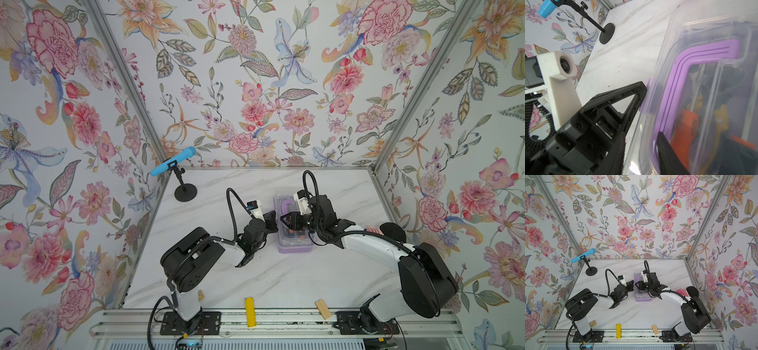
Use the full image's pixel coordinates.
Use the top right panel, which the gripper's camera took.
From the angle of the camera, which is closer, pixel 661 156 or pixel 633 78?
pixel 661 156

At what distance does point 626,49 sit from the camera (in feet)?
1.25

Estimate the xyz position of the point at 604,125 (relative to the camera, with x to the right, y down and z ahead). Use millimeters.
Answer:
(-47, 45, 126)

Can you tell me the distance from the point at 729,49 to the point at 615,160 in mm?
114

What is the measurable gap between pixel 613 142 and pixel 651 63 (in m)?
0.22

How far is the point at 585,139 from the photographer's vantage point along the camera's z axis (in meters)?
0.11

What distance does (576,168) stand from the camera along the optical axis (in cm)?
10.0

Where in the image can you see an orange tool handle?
[685,122]

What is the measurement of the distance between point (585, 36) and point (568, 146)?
2.181 feet

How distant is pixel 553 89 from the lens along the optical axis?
0.11 meters

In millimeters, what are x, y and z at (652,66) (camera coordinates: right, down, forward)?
(31, -59, 285)

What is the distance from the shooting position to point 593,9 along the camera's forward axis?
1.897ft

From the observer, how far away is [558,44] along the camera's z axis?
0.51 metres

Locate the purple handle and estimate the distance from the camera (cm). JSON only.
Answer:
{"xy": [678, 75], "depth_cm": 10.1}

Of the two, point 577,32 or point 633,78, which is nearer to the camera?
point 633,78

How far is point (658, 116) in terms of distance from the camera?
105 mm

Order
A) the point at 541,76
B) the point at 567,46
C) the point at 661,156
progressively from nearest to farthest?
1. the point at 661,156
2. the point at 541,76
3. the point at 567,46

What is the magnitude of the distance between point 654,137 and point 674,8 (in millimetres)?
347

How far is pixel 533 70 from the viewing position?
10.5cm
